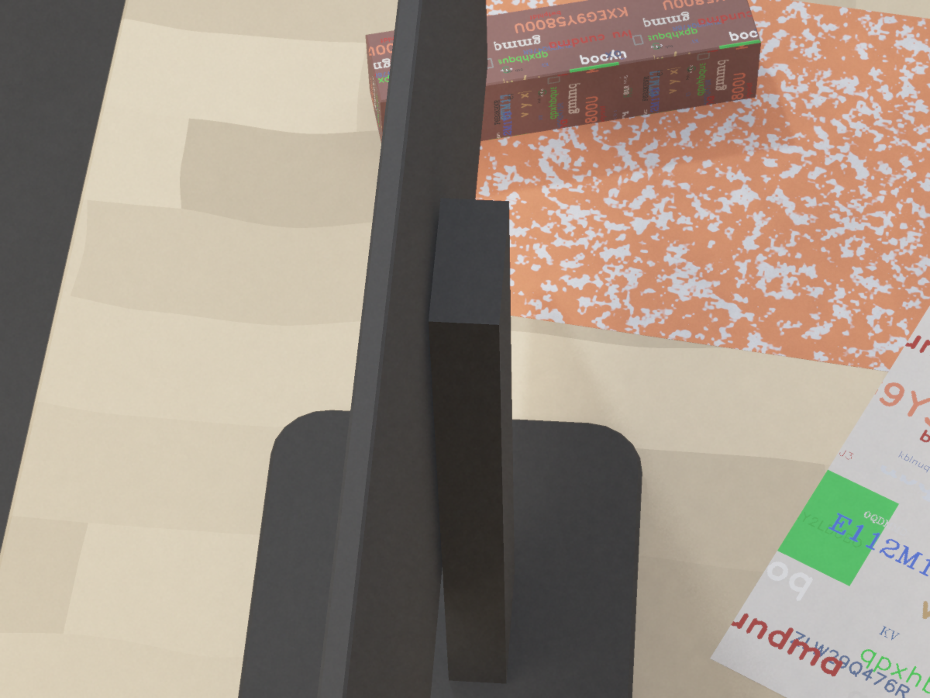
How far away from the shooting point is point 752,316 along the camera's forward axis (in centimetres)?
132.8

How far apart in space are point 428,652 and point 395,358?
25.0 cm

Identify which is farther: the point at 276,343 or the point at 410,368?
the point at 276,343

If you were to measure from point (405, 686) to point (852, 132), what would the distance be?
510 mm

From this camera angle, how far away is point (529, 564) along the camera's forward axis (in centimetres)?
124.3

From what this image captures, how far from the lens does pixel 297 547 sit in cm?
125.0

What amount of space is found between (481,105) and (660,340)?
14.4 centimetres

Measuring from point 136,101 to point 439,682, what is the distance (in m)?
0.369

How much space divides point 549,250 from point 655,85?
102mm

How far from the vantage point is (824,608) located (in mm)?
1238

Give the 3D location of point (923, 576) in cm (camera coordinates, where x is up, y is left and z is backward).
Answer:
(-10.1, -20.4, -124.6)

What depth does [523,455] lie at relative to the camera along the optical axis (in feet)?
4.184

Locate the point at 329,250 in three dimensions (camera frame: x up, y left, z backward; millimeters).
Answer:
(48, 65, -1356)

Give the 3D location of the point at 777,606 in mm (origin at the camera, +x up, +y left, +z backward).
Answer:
(-114, -138, -1239)

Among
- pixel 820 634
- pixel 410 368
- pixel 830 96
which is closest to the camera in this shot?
pixel 410 368

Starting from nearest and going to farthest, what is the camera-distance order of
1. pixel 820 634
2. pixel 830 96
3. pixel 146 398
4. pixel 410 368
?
pixel 410 368 < pixel 820 634 < pixel 146 398 < pixel 830 96

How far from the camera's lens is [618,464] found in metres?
1.271

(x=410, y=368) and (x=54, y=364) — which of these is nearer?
(x=410, y=368)

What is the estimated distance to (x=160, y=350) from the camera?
4.346 ft

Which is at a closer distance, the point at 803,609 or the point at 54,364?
the point at 803,609

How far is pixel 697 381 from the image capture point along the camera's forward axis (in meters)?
1.308

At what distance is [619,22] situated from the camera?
1376mm

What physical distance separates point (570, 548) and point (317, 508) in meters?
0.116
